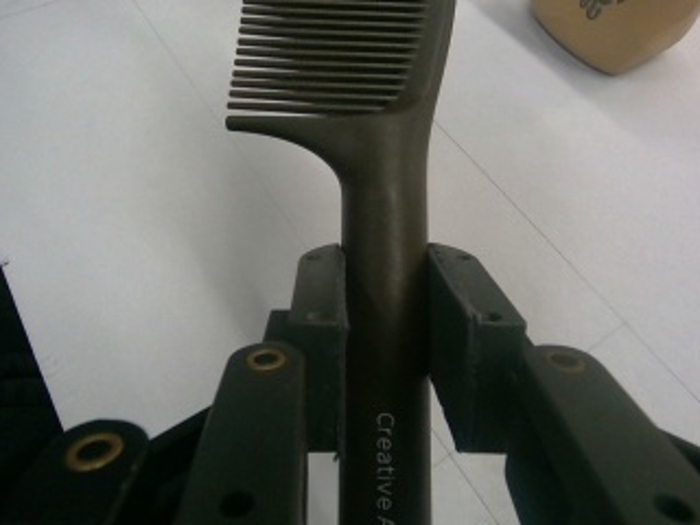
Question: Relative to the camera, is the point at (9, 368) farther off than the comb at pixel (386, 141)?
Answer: Yep.

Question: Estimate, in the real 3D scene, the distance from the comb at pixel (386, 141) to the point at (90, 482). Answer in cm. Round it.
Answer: 7 cm.

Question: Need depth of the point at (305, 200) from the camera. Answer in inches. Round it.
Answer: 8 in.

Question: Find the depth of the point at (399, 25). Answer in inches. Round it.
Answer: 4 in.

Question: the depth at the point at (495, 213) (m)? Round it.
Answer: 0.22 m.

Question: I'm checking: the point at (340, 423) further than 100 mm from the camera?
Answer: Nope.

